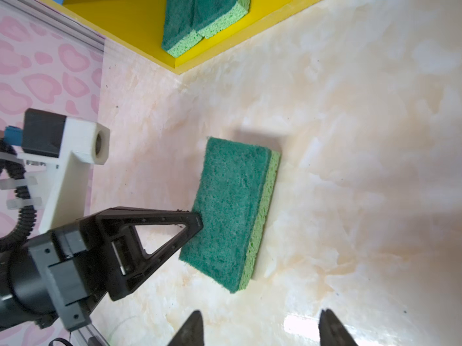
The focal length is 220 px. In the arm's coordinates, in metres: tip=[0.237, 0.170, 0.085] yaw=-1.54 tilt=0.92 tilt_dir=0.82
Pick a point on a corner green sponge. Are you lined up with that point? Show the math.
Corner green sponge: pixel (182, 37)
Where the gripper would land if it went straight down: (335, 286)
Gap right in the picture ≈ -0.161 m
Gap up in the picture ≈ 0.249 m
Picture right, in the arm's axes = (cos(yaw), sin(yaw)) = (cos(-1.54), sin(-1.54)) = (0.031, -1.000)
Picture up, in the arm's axes = (-sin(yaw), cos(yaw)) = (1.000, 0.031)
Move = gap right × picture right + gap up × picture up = -0.161 × (0.031, -1.000) + 0.249 × (1.000, 0.031) = (0.244, 0.169) m
Target = tip + move = (0.237, 0.170) + (0.244, 0.169) = (0.481, 0.339) m
Length of the move = √(0.244² + 0.169²) = 0.297 m
Lined up (within 0.02 m)? 0.297 ≥ 0.02, so no
